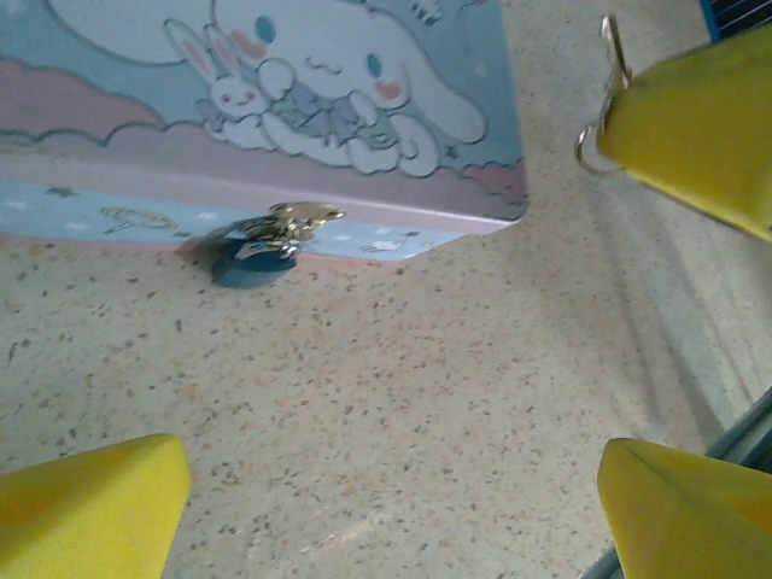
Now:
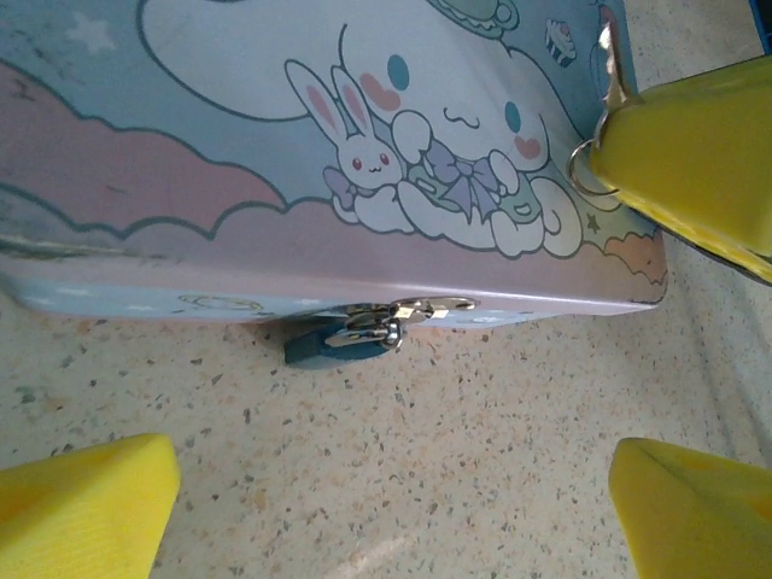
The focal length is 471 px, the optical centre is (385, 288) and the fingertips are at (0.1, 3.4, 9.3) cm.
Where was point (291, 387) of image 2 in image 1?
[217, 304]
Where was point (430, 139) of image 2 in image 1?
[293, 80]
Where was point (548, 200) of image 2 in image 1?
[406, 132]
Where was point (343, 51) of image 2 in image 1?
[216, 13]
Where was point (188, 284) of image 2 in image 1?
[95, 182]
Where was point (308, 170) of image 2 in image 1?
[184, 101]
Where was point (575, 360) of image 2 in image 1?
[490, 294]
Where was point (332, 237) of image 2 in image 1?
[203, 149]
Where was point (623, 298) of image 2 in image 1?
[480, 213]
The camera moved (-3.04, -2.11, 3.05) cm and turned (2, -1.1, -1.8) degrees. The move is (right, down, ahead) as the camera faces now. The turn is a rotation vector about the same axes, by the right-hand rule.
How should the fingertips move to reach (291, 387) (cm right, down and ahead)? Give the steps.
Match in image 1: (217, 304)
Lens distortion: small
Corrected for the turn = (217, 304) rotated by (-2, 1.1, 1.8) degrees = (226, 315)
Disparity in y = 315 − 387 = -72 px
Pixels from centre = 315 − 288 = 27 px
Depth = (focal length × move down − pixels from centre × move ahead) ÷ disparity = (471 × (-2.11) − 27 × 3.05) ÷ (-72) = (-993.81 − 82.35) ÷ (-72) = -1076.16 ÷ (-72) = 14.9 cm
Right of the camera = (x − centre x) × depth ÷ focal length = (291 − 385) × 14.9 ÷ 471 = -3.0 cm
Down from the camera = (y − centre y) × depth ÷ focal length = (387 − 288) × 14.9 ÷ 471 = 3.1 cm
From the fingertips = (right, down, depth) − fingertips = (-3.0, 3.1, 14.9) − (0.1, 3.4, 9.3) = (-3.1, -0.3, 5.6) cm
Between the fingers? no
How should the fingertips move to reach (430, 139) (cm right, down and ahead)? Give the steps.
Match in image 1: (293, 80)
Lens distortion: small
Corrected for the turn = (293, 80) rotated by (-2, 1.1, 1.8) degrees = (310, 97)
Disparity in x = 310 − 430 = -120 px
Pixels from centre = 310 − 385 = -75 px
Depth = (focal length × move right − pixels from centre × move ahead) ÷ disparity = (471 × (-3.04) − (-75) × 3.05) ÷ (-120) = (-1431.84 − (-228.75)) ÷ (-120) = -1203.09 ÷ (-120) = 10.0 cm
Right of the camera = (x − centre x) × depth ÷ focal length = (430 − 385) × 10.0 ÷ 471 = 1.0 cm
Down from the camera = (y − centre y) × depth ÷ focal length = (139 − 288) × 10.0 ÷ 471 = -3.2 cm
From the fingertips = (right, down, depth) − fingertips = (1.0, -3.2, 10.0) − (0.1, 3.4, 9.3) = (0.9, -6.6, 0.7) cm
Between the fingers? no
